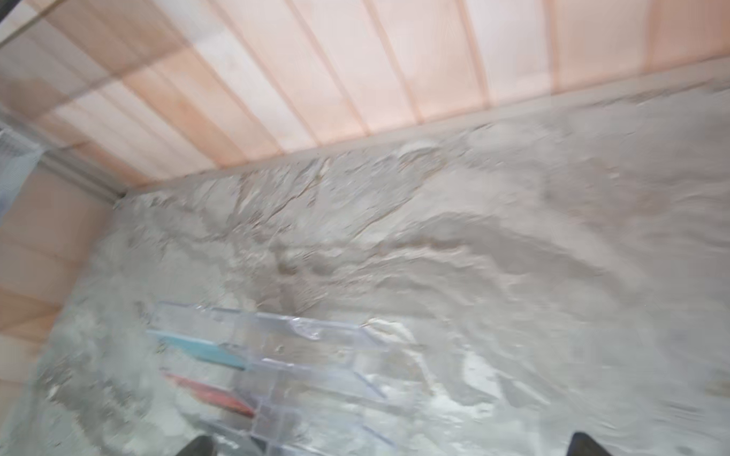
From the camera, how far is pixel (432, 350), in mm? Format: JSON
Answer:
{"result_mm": 269}
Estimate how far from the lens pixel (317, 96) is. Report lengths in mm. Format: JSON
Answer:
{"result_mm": 427}
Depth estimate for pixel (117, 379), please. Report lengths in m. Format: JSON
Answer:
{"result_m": 0.451}
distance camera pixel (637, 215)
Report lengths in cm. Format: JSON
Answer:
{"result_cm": 23.8}
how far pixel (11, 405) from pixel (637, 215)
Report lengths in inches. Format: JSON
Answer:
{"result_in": 32.1}
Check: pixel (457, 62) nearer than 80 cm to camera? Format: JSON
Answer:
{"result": true}
